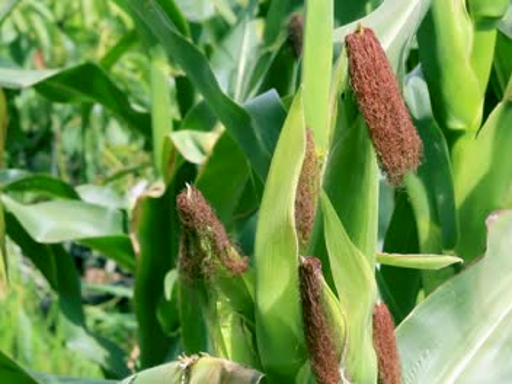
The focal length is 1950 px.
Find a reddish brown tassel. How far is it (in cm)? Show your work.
Position in the image: (383, 105)
Endpoints: (357, 31), (402, 181)
Size in the image = √((402 - 357)² + (181 - 31)²) = 157 px
True size ≈ 13.0 cm
Depth = focal length · true size / size in the image = 1950 · 13.0 / 157 = 161.5 cm
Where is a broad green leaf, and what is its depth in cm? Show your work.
Position in the image: (281, 255)
Endpoints: (275, 377), (298, 92)
Size in the image = √((298 - 275)² + (377 - 92)²) = 286 px
True size ≈ 24.1 cm
Depth = focal length · true size / size in the image = 1950 · 24.1 / 286 = 164.3 cm
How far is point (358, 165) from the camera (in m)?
1.68
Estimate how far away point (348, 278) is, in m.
1.63
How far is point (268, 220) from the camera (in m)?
1.64
